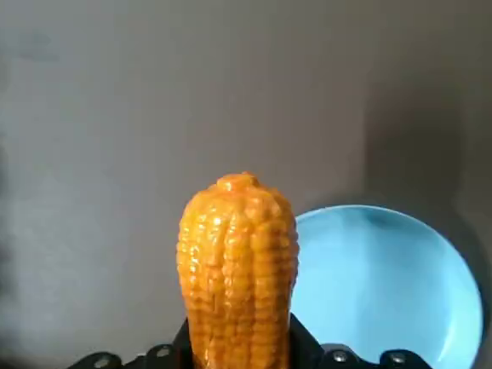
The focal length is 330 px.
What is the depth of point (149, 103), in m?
0.233
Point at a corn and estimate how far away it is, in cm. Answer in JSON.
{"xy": [238, 246], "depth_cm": 10.8}
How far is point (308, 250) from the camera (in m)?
0.245
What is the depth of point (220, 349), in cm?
11.2
